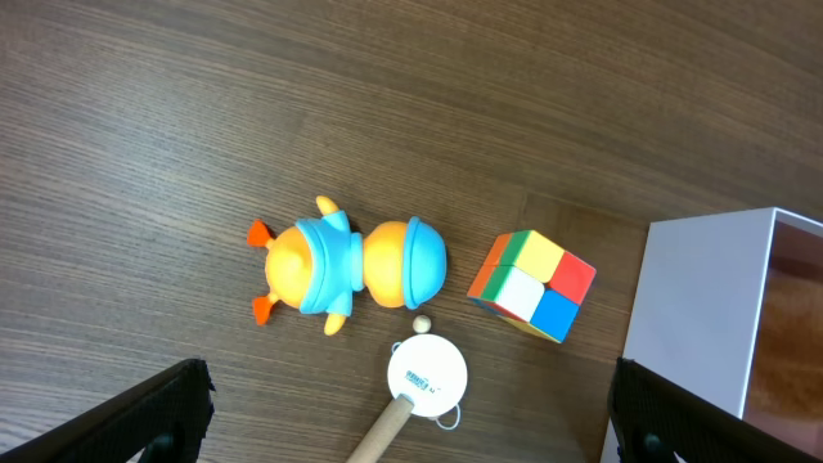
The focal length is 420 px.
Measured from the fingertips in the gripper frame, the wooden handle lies 0.6 in left, 5.8 in down and 4.2 in forward.
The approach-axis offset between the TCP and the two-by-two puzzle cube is 5.3 in.
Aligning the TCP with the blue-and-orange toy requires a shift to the left.
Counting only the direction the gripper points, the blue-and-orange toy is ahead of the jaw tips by 4.8 in.
